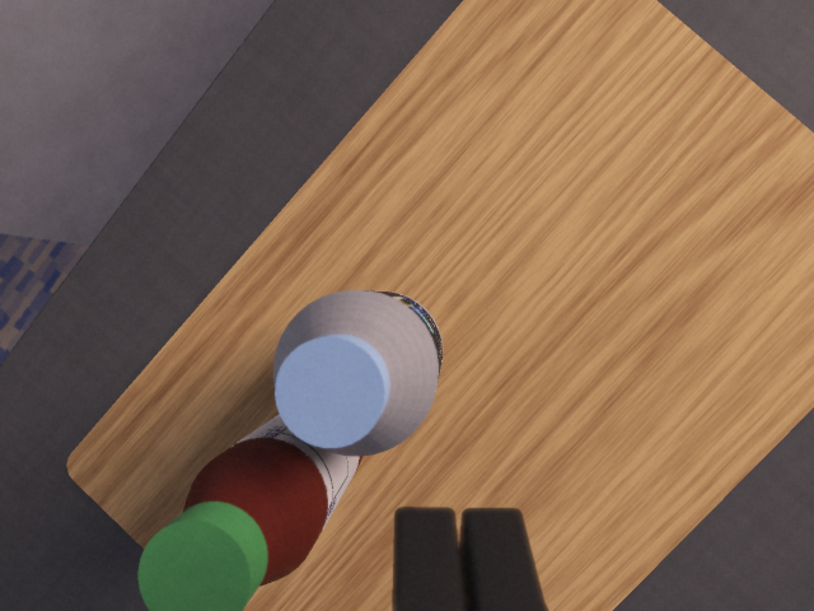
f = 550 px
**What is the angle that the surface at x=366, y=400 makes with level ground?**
0°

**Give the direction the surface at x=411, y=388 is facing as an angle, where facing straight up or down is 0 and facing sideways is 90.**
58°

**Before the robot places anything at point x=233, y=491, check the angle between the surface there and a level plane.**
70°

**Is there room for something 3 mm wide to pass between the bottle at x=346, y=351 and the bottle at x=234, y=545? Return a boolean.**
True

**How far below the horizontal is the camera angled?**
85°

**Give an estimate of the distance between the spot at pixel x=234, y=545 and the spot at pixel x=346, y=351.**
56 mm

